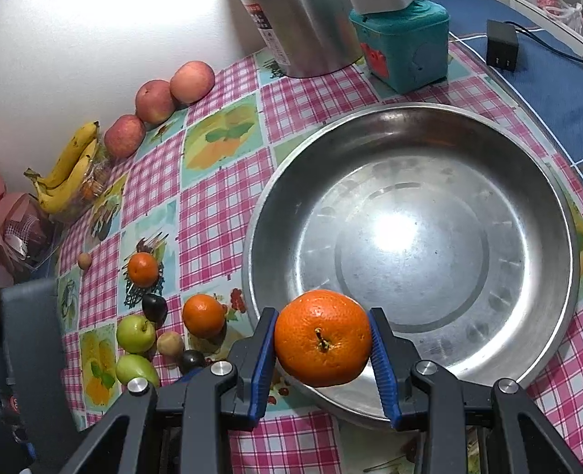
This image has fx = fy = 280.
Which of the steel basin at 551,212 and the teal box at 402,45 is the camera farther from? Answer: The teal box sits farther back.
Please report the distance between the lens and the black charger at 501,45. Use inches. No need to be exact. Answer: Roughly 7 in.
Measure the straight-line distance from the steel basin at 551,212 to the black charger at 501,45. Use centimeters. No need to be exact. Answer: It's about 21 cm.
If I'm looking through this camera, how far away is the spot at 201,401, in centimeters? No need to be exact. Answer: The camera is 6 cm from the spot at 201,401.
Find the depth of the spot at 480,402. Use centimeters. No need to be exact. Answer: Approximately 6 cm.
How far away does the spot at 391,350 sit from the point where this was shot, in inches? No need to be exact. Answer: Roughly 3 in from the viewpoint.
